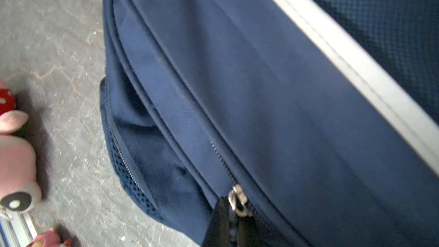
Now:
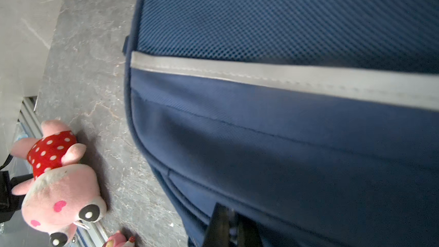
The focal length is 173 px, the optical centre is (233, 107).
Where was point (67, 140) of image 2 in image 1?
[2, 101]
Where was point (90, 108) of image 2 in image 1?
[44, 69]
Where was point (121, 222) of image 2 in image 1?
[58, 218]
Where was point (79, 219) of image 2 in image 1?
[0, 206]
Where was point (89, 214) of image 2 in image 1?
[16, 202]
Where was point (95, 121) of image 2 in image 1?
[48, 87]
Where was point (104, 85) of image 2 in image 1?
[70, 48]
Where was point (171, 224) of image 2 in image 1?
[122, 238]
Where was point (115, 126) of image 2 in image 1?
[75, 104]
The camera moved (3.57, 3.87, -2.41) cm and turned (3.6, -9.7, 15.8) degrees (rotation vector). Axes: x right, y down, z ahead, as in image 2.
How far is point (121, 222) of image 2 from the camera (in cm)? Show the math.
Match in image 1: (58, 218)
Lens distortion: small, but non-square pixels can throw off triangulation
Depth ≈ 29.8 cm
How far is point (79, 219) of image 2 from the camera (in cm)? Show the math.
Match in image 1: (0, 206)
Lens distortion: small, but non-square pixels can throw off triangulation
Depth ≈ 29.5 cm
